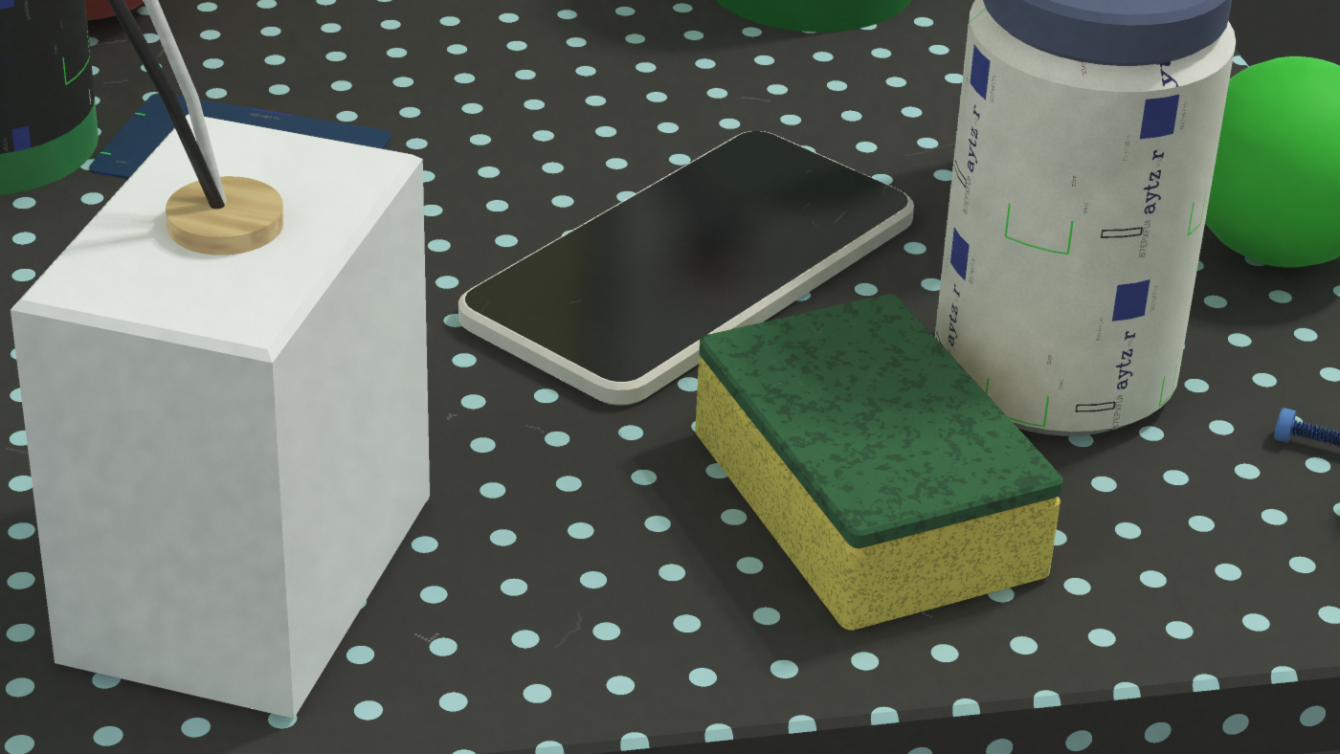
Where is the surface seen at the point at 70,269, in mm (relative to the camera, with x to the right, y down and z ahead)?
(-140, -25, 640)

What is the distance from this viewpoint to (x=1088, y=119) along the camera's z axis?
72.1 centimetres

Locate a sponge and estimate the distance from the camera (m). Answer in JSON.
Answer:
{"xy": [876, 460], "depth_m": 0.717}

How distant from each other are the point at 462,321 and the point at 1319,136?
26.2 cm

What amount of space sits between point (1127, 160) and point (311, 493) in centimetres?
23.5

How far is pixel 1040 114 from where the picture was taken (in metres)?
0.726

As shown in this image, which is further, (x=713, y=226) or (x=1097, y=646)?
(x=713, y=226)

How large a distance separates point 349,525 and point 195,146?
0.348ft

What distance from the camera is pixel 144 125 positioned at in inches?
35.91

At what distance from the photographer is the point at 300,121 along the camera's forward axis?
91.8 cm

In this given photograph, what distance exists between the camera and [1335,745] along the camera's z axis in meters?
0.723

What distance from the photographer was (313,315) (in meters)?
0.635

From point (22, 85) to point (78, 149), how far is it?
3.7 cm

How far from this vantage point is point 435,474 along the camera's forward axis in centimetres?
76.2

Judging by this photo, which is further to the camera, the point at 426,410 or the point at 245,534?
the point at 426,410

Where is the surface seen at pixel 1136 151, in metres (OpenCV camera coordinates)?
(0.123, -0.060, 0.727)

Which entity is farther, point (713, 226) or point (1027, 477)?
point (713, 226)

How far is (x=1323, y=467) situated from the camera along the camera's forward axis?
0.779 m

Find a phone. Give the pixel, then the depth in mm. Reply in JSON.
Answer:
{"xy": [683, 265], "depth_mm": 839}
